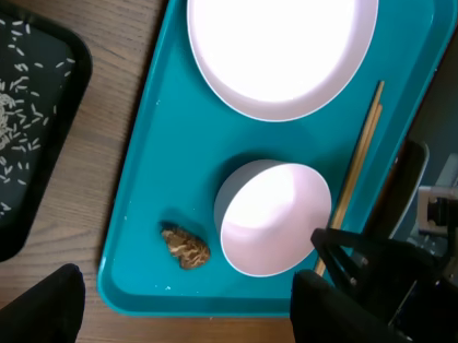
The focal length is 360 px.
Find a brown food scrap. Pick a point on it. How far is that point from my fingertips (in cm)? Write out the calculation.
Where the fingertips would meet: at (185, 282), depth ~ 9.5 cm
Brown food scrap: at (187, 246), depth ~ 33.8 cm
Ahead = object depth - fingertip depth = 33.8 - 9.5 = 24.3 cm
Right of the fingertips ~ -0.1 cm
Down from the fingertips ~ 5.2 cm
Total distance = sqrt(ahead**2 + right**2 + down**2) = sqrt(24.3**2 + (-0.1)**2 + 5.2**2) = 24.9 cm
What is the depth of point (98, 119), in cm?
29.9
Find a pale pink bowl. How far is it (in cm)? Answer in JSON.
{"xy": [272, 216], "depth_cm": 38.5}
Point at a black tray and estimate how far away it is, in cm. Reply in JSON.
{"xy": [62, 90], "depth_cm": 28.0}
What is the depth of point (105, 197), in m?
0.32
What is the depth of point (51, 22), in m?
0.26
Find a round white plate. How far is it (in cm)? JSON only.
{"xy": [282, 31], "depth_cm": 32.1}
